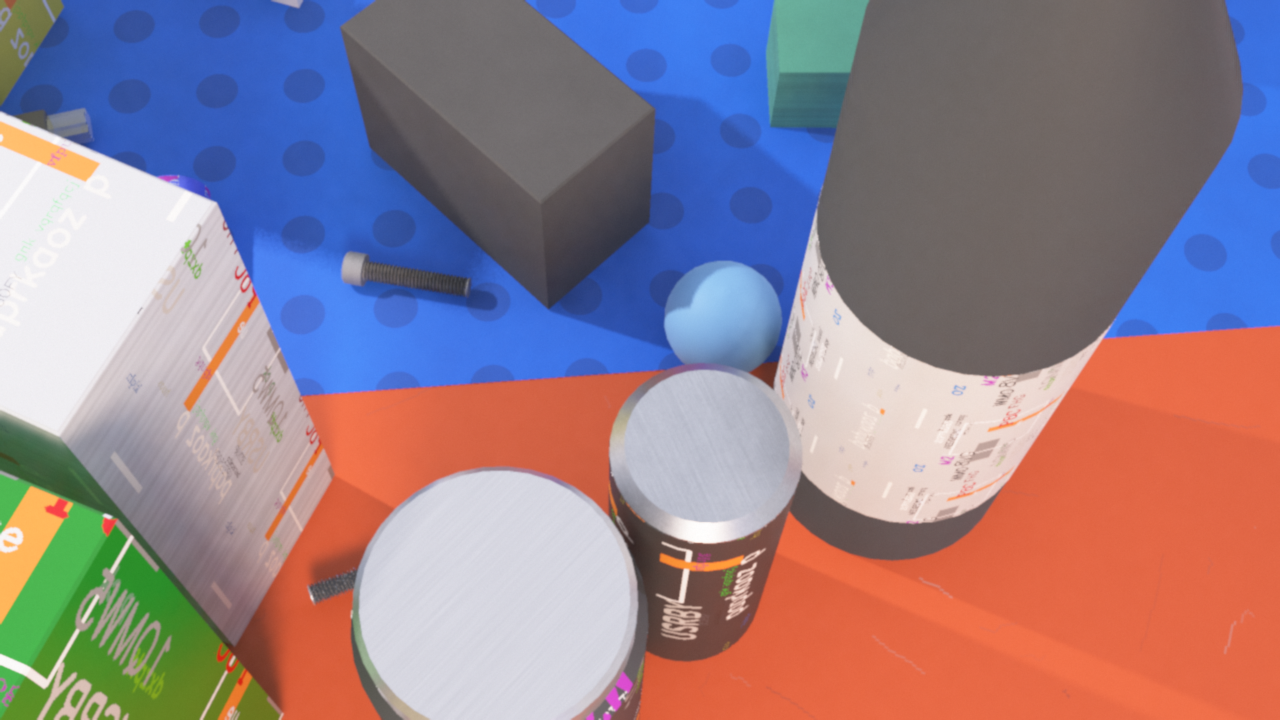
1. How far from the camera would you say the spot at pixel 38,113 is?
The camera is 0.600 m from the spot at pixel 38,113.
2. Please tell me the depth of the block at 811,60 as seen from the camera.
The block at 811,60 sits about 0.588 m away.
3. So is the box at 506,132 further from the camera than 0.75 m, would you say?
No
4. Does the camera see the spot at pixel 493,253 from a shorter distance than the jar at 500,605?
No
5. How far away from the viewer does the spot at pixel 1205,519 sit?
It's about 0.551 m away.
